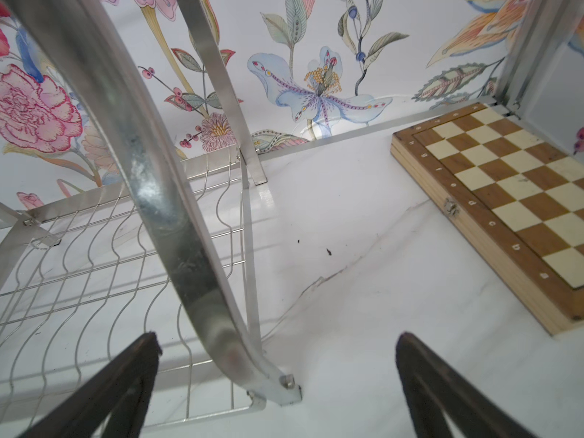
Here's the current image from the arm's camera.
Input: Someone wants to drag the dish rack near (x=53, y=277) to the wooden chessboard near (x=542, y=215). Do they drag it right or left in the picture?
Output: right
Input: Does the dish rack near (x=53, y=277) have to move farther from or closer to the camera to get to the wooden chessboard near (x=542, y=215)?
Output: closer
